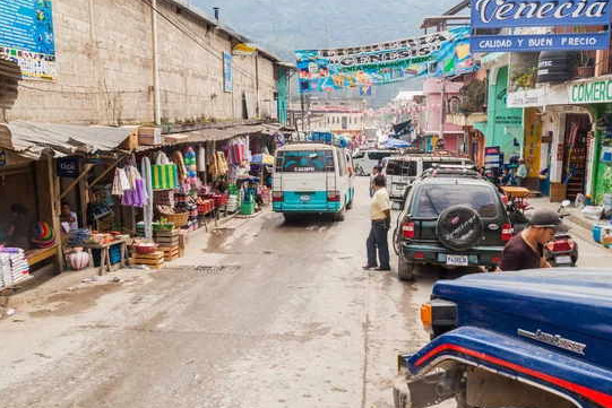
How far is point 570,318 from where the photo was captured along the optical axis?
284 cm

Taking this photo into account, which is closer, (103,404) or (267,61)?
(103,404)

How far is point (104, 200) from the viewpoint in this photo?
13.0 meters

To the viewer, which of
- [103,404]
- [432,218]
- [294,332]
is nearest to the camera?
[103,404]

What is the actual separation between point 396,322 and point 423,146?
4815cm

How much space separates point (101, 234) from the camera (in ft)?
36.7

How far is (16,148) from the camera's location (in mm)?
7315

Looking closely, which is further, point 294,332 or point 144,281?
point 144,281

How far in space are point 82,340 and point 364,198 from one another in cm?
1919

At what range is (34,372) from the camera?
620 cm

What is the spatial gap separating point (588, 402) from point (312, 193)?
13995 mm

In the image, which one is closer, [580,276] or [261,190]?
[580,276]

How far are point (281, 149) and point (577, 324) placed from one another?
14.2m

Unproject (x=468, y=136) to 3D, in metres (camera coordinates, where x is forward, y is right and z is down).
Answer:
(41.21, 11.79, -4.91)

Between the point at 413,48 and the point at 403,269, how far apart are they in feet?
42.7

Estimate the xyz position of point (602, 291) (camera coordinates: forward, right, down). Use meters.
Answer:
(2.96, 1.55, 0.46)

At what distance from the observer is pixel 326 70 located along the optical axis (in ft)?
72.2

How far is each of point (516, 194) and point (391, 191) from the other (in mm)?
7138

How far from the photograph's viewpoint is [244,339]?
7.17m

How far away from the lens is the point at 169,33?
16699mm

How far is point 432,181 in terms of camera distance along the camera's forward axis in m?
9.84

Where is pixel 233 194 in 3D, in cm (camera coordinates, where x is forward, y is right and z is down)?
(1956, -246, -31)

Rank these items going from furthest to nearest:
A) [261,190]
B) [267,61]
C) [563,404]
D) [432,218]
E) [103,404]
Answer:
[267,61] > [261,190] > [432,218] > [103,404] > [563,404]
